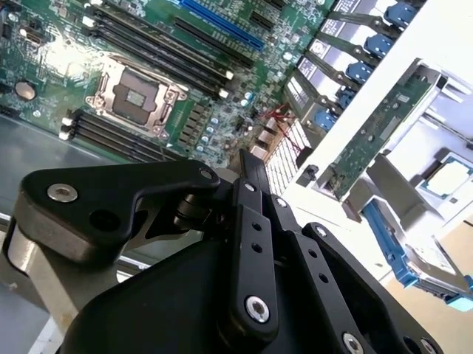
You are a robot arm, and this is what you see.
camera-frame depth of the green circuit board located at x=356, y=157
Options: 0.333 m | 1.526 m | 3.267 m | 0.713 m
0.333 m
